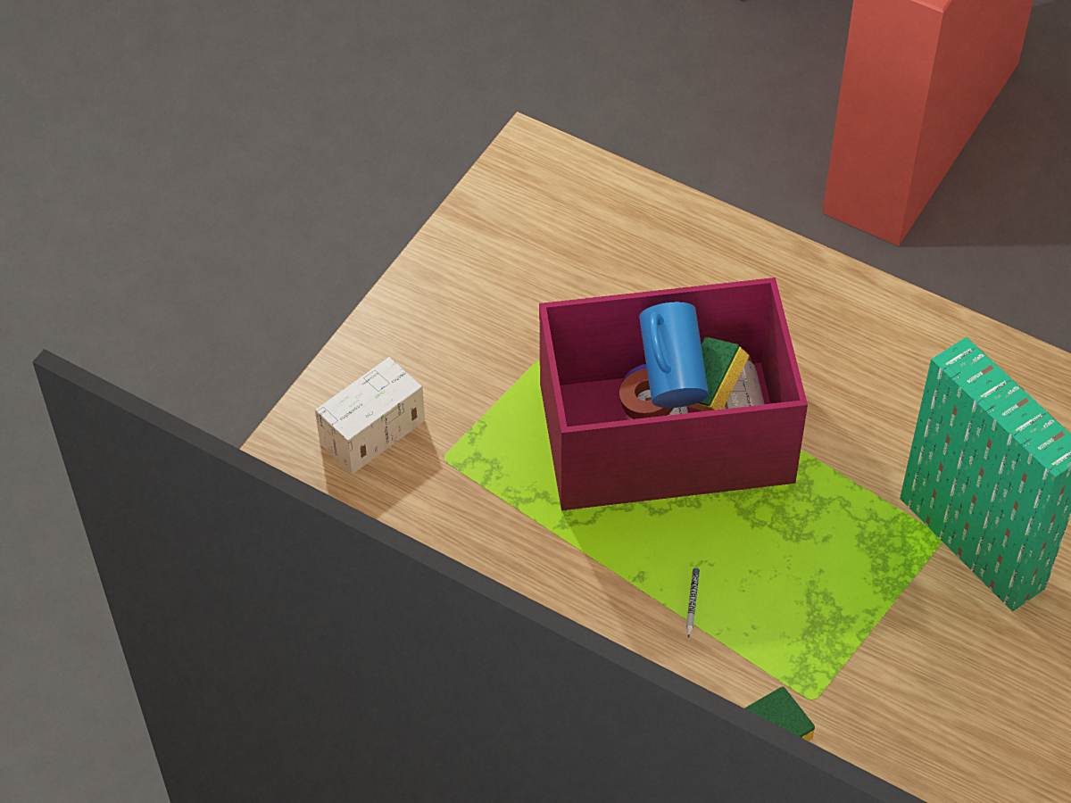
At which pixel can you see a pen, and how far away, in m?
(693, 600), 2.734 m

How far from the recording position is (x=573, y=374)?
2.919 metres

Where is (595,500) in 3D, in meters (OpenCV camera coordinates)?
(0.076, 0.125, 2.815)

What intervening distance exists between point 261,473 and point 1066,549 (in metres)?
1.071

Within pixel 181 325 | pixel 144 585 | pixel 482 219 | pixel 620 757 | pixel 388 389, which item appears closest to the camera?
pixel 620 757

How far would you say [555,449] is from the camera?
9.194 ft

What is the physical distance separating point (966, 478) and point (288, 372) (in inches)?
67.74

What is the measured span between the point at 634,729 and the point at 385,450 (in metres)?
0.759

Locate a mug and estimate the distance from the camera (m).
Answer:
[673,355], 2.734 m

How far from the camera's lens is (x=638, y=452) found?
2.741m

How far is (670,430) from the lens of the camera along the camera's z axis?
2.712 m

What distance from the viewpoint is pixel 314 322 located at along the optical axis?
415.2 centimetres

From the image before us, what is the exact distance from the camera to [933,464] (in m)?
2.714

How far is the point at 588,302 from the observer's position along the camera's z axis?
2802 mm

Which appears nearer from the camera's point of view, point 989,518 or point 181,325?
point 989,518

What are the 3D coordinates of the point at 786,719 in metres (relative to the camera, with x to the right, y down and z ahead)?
(0.293, 0.371, 2.615)

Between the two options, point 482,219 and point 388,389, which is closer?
point 388,389

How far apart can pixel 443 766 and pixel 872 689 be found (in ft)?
1.715

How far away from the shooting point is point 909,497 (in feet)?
9.210
